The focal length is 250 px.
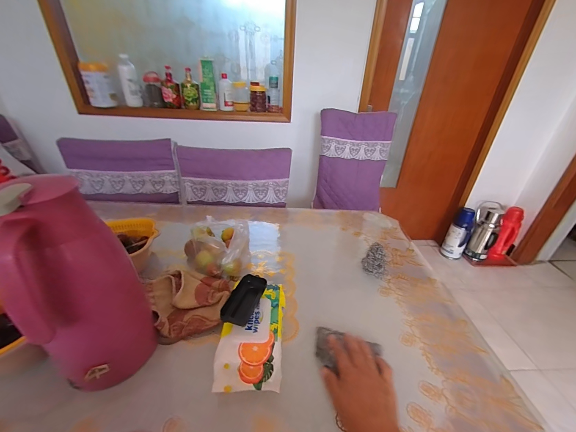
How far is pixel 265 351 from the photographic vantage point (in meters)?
0.407

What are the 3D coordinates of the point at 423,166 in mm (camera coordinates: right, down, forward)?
(904, -330, 1676)

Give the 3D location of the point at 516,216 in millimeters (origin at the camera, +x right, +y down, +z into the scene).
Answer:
(1516, 3, 1663)

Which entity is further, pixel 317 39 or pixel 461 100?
pixel 461 100

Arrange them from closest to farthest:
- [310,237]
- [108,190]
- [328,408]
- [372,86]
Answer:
1. [328,408]
2. [310,237]
3. [108,190]
4. [372,86]

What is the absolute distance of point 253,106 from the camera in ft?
4.507

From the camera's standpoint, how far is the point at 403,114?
153.5cm

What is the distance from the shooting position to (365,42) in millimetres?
1254

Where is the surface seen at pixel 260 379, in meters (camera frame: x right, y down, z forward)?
(-0.042, 0.251, 0.386)

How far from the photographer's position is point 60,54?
4.166 feet

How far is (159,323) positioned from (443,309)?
569mm

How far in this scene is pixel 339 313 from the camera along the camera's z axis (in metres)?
0.531

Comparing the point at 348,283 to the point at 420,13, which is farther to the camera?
the point at 420,13

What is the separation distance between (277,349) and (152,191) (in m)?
0.824

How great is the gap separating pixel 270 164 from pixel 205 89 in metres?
0.668

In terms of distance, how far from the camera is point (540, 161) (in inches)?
64.13

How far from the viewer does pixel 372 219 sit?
865 mm

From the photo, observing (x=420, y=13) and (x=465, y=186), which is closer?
(x=420, y=13)

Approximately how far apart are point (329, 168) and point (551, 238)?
5.257 feet

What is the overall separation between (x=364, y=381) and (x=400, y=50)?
5.128ft

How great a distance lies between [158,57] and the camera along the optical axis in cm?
129.4

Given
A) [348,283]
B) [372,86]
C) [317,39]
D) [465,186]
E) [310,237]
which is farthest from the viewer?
[465,186]

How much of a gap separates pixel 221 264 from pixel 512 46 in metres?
1.858
